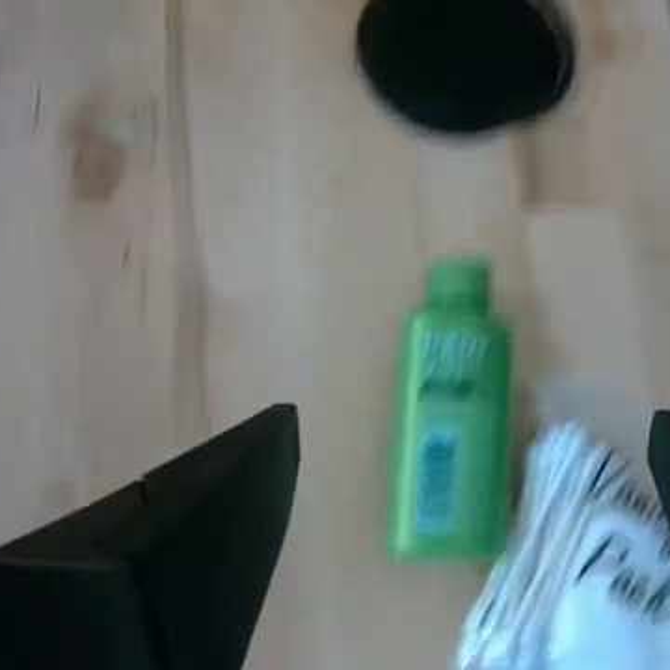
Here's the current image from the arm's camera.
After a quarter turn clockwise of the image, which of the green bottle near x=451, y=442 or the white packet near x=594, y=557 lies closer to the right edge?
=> the green bottle
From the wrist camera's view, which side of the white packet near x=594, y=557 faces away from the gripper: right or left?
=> right
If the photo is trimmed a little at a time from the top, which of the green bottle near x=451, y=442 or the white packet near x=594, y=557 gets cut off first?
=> the green bottle
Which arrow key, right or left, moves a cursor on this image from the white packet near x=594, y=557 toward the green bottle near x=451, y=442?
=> left
